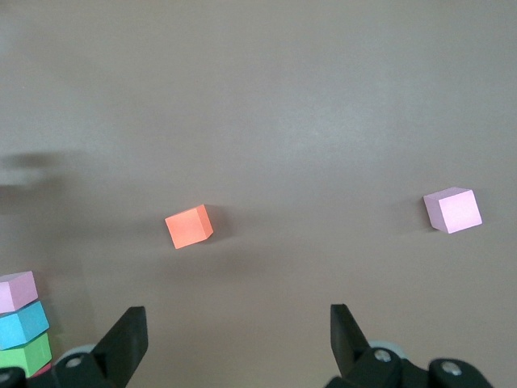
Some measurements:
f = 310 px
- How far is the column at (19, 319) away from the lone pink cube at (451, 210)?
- 82.6 centimeters
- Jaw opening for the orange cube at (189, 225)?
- 7.5 centimeters
